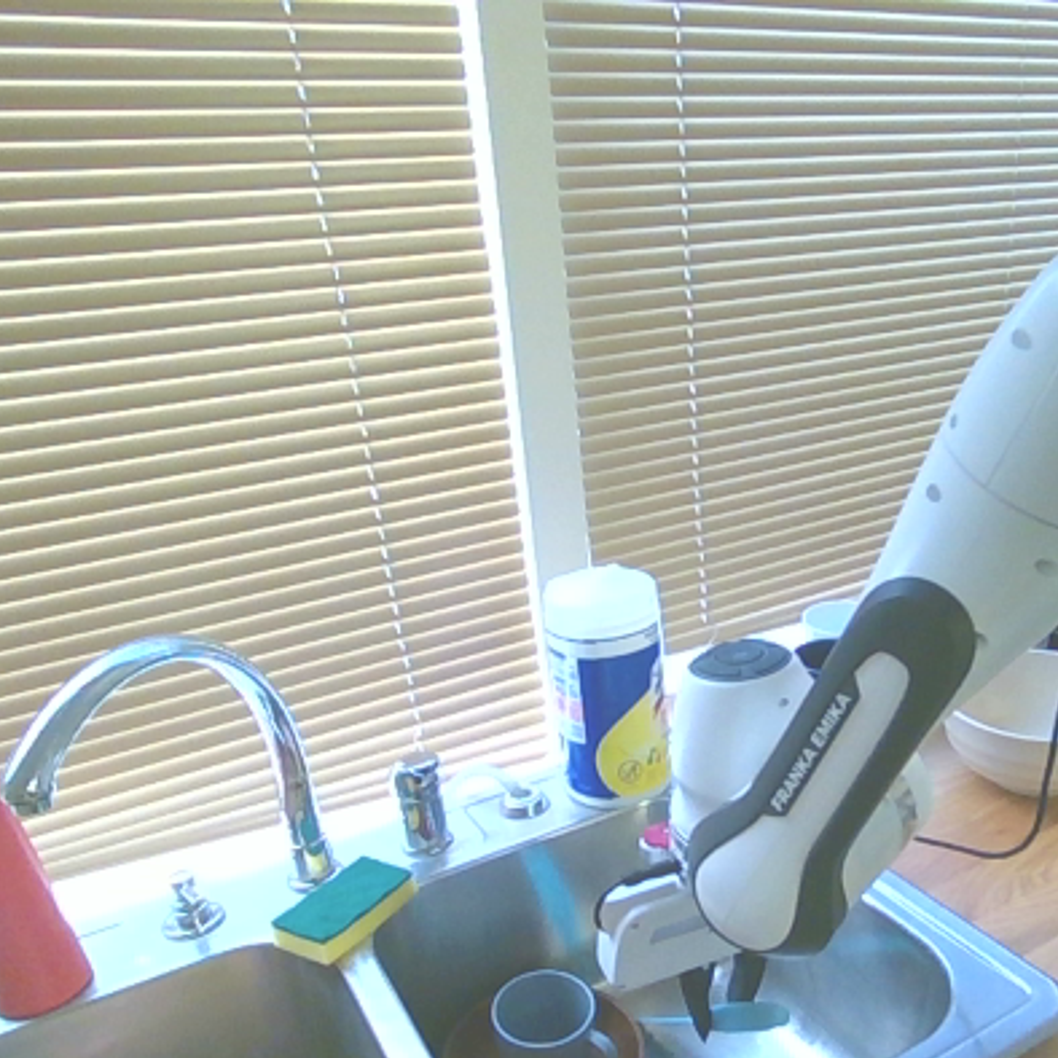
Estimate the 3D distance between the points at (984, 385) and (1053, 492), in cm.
5.9
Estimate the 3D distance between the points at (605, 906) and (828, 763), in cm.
26.2
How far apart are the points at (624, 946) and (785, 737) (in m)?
0.264
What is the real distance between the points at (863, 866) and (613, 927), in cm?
21.1
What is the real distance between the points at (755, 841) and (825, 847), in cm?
4.0
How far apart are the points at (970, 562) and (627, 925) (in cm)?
37.3
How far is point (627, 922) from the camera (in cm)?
73.2
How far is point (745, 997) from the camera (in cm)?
83.5
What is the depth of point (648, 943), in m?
0.750
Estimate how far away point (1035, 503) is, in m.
0.473
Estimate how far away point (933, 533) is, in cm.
50.5
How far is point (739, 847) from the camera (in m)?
0.581
